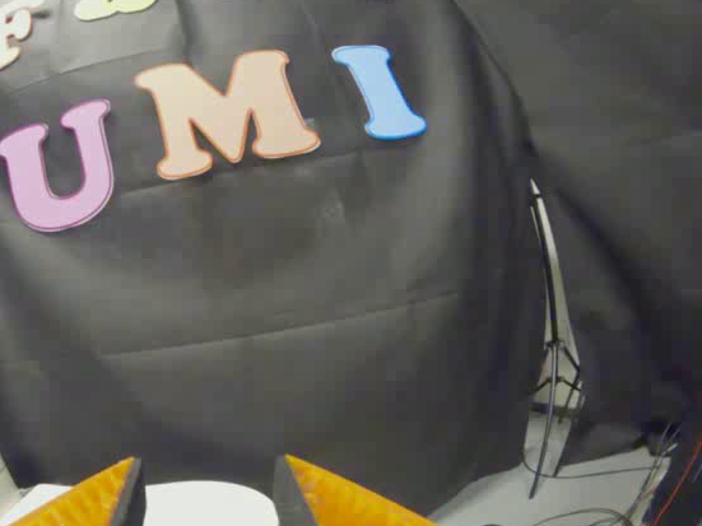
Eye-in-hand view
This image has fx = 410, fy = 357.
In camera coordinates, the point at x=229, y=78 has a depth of 82 cm.
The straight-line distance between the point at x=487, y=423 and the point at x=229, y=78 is 108 cm.
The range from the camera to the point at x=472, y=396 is 84 cm.
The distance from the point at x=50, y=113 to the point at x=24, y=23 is 50 cm.
